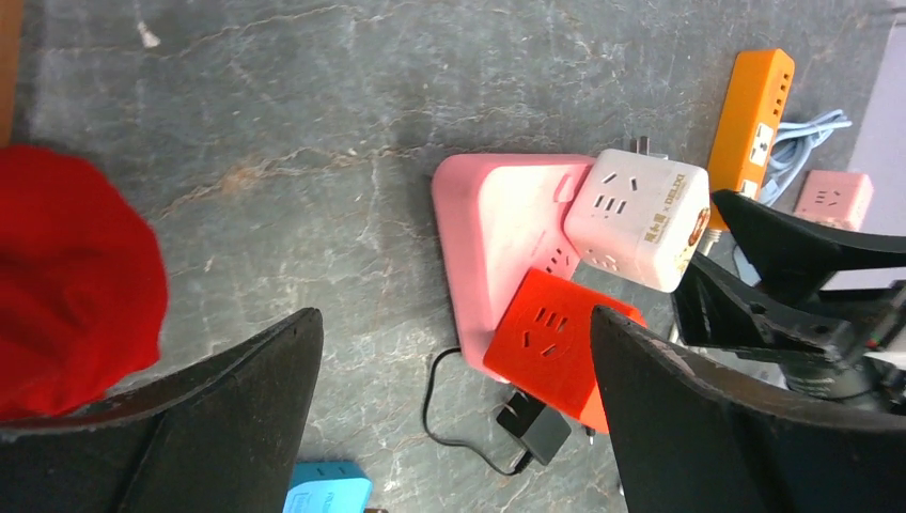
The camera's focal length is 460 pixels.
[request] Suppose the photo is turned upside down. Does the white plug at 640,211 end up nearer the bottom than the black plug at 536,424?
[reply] Yes.
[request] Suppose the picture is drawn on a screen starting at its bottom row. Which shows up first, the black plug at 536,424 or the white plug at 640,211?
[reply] The black plug.
